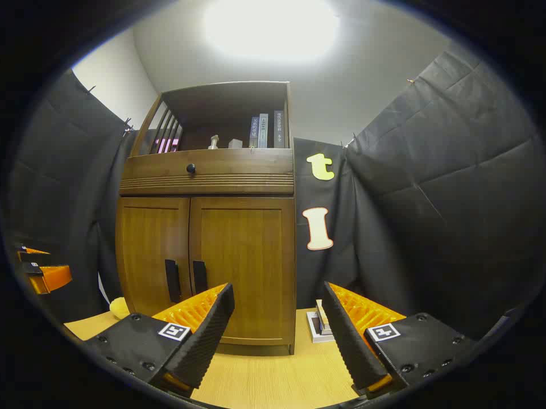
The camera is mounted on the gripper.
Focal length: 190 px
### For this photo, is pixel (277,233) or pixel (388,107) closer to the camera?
pixel (277,233)

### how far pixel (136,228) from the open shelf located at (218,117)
70.5 cm

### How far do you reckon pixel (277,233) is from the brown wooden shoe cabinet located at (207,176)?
25.0 cm

